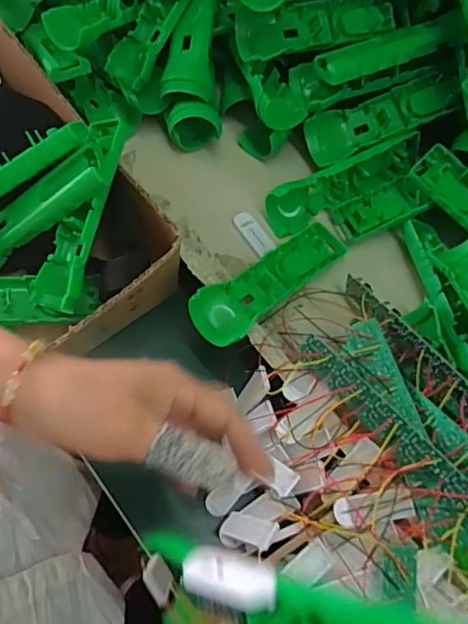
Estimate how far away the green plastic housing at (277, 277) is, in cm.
48.1
